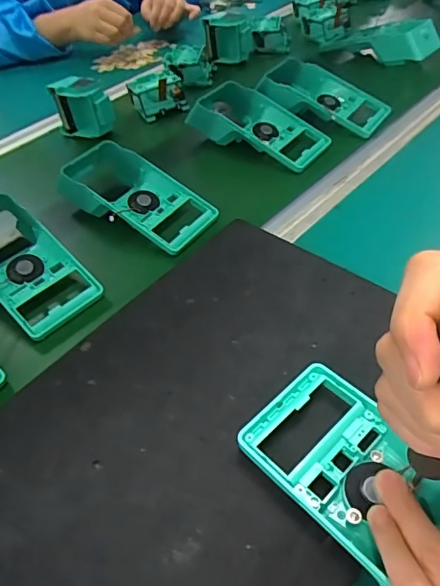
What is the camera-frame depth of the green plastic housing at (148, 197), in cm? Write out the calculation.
Edges: (66, 163), (202, 232)
True span across the view: about 17.3 cm
Span in pixels = sqrt((202 - 66)^2 + (232 - 163)^2) = 153 px
Focal length: about 460 px
Distance from the camera = focal length * true span / span in pixels = 460 * 17.3 / 153 = 52.0 cm
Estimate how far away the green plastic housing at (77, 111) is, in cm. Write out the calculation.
Edges: (70, 76), (93, 139)
True span across the view: about 9.4 cm
Span in pixels = sqrt((93 - 70)^2 + (139 - 76)^2) = 67 px
Distance from the camera = focal length * true span / span in pixels = 460 * 9.4 / 67 = 64.5 cm
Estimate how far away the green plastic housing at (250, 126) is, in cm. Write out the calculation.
Edges: (200, 97), (315, 160)
True span across the view: about 17.0 cm
Span in pixels = sqrt((315 - 200)^2 + (160 - 97)^2) = 131 px
Distance from the camera = focal length * true span / span in pixels = 460 * 17.0 / 131 = 59.7 cm
